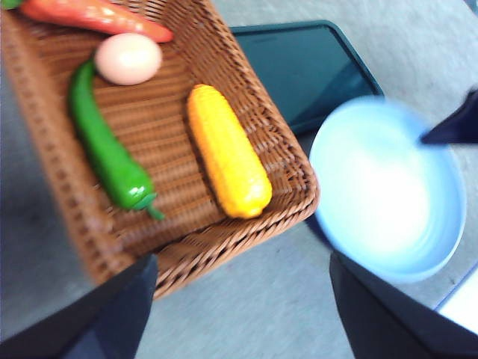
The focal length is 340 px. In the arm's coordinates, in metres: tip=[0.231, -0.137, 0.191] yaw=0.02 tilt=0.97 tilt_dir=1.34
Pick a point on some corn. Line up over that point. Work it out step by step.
Corn: at (227, 149)
Going straight down, the gripper lands at: (167, 334)
Gap right in the image ≈ 0.025 m
Gap up in the image ≈ 0.141 m
Image right, in the arm's axes = (cos(yaw), sin(yaw)) = (cos(0.02), sin(0.02)) = (1.000, 0.020)
Image up, in the arm's axes = (-sin(yaw), cos(yaw)) = (-0.020, 1.000)
Move = gap right × image right + gap up × image up = 0.025 × (1.000, 0.020) + 0.141 × (-0.020, 1.000) = (0.022, 0.141) m
New position = tip + move = (0.231, -0.137) + (0.022, 0.141) = (0.253, 0.004) m
Length of the move = √(0.022² + 0.141²) = 0.143 m
Lined up already (within 0.02 m)? 0.143 ≥ 0.02, so no
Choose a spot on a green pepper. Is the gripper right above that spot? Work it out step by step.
Green pepper: at (107, 149)
Going straight down, the gripper lands at: (167, 334)
Gap right in the image ≈ -0.070 m
Gap up in the image ≈ 0.120 m
Image right, in the arm's axes = (cos(yaw), sin(yaw)) = (cos(0.02), sin(0.02)) = (1.000, 0.020)
Image up, in the arm's axes = (-sin(yaw), cos(yaw)) = (-0.020, 1.000)
Move = gap right × image right + gap up × image up = -0.070 × (1.000, 0.020) + 0.120 × (-0.020, 1.000) = (-0.072, 0.119) m
New position = tip + move = (0.231, -0.137) + (-0.072, 0.119) = (0.159, -0.018) m
Length of the move = √((-0.072)² + 0.119²) = 0.139 m
Lined up (within 0.02 m)? 0.139 ≥ 0.02, so no
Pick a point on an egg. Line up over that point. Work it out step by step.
Egg: at (129, 58)
Going straight down, the gripper lands at: (167, 334)
Gap right in the image ≈ -0.070 m
Gap up in the image ≈ 0.212 m
Image right, in the arm's axes = (cos(yaw), sin(yaw)) = (cos(0.02), sin(0.02)) = (1.000, 0.020)
Image up, in the arm's axes = (-sin(yaw), cos(yaw)) = (-0.020, 1.000)
Move = gap right × image right + gap up × image up = -0.070 × (1.000, 0.020) + 0.212 × (-0.020, 1.000) = (-0.074, 0.211) m
New position = tip + move = (0.231, -0.137) + (-0.074, 0.211) = (0.157, 0.074) m
Length of the move = √((-0.074)² + 0.211²) = 0.224 m
Lined up already (within 0.02 m)? 0.224 ≥ 0.02, so no
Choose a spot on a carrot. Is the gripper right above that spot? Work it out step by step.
Carrot: at (97, 14)
Going straight down, the gripper lands at: (167, 334)
Gap right in the image ≈ -0.104 m
Gap up in the image ≈ 0.246 m
Image right, in the arm's axes = (cos(yaw), sin(yaw)) = (cos(0.02), sin(0.02)) = (1.000, 0.020)
Image up, in the arm's axes = (-sin(yaw), cos(yaw)) = (-0.020, 1.000)
Move = gap right × image right + gap up × image up = -0.104 × (1.000, 0.020) + 0.246 × (-0.020, 1.000) = (-0.109, 0.244) m
New position = tip + move = (0.231, -0.137) + (-0.109, 0.244) = (0.122, 0.107) m
Length of the move = √((-0.109)² + 0.244²) = 0.267 m
Lined up (within 0.02 m)? 0.267 ≥ 0.02, so no
